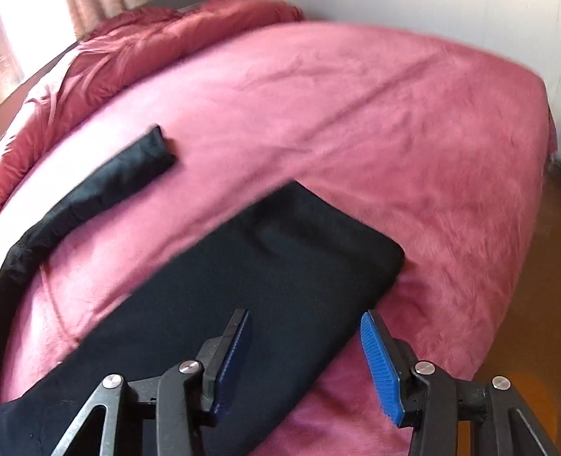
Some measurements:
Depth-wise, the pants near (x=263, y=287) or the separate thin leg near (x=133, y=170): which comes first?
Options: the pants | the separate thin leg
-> the pants
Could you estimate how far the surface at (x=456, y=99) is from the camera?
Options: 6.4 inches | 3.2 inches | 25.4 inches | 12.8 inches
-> 12.8 inches
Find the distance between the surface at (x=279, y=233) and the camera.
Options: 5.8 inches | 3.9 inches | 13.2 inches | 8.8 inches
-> 8.8 inches
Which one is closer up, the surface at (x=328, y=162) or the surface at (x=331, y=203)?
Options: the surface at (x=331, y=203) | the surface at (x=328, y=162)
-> the surface at (x=331, y=203)
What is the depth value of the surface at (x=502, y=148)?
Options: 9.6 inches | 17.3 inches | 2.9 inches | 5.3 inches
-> 9.6 inches
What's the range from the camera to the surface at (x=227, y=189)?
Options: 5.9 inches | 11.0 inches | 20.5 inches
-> 11.0 inches
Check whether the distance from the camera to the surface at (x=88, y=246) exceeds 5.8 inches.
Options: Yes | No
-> Yes
